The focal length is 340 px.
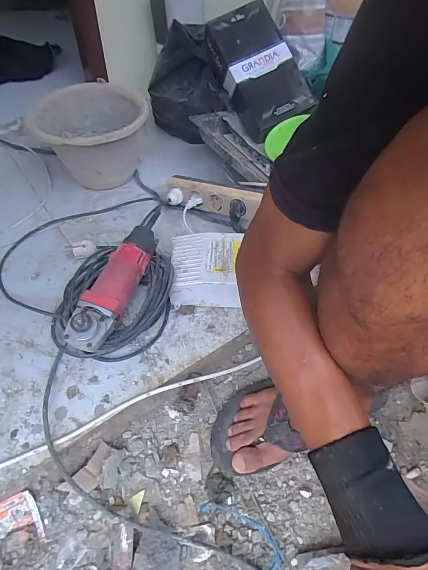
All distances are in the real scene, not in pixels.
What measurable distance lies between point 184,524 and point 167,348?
241 mm

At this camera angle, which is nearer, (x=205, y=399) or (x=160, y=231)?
(x=205, y=399)

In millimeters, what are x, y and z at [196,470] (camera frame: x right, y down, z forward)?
(-25, 268, 488)

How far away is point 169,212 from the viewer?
78.1 cm

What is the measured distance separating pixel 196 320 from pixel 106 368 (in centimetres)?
16.8

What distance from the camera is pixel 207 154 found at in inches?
38.09

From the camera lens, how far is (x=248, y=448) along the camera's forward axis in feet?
1.58

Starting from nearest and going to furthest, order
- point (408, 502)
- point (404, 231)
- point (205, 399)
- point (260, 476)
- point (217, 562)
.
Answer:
point (404, 231)
point (408, 502)
point (217, 562)
point (260, 476)
point (205, 399)

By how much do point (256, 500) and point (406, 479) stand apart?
0.699ft

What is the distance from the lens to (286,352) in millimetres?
287

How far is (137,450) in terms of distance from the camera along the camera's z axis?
0.51 meters

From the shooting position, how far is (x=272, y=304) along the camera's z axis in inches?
11.47

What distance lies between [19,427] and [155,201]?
1.653 feet

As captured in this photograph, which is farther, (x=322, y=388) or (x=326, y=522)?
(x=326, y=522)

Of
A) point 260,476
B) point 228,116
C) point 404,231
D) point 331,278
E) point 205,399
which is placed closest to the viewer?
point 404,231

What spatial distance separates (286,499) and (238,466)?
7.9cm

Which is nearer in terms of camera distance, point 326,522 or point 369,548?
point 369,548

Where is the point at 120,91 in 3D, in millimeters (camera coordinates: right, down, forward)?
(-223, -463, 801)

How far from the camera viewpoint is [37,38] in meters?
1.47

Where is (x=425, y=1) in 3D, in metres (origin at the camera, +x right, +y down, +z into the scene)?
(0.118, -0.157, 0.186)

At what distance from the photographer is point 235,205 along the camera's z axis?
689 mm

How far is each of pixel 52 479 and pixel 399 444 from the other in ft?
1.68

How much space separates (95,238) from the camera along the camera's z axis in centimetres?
71.1
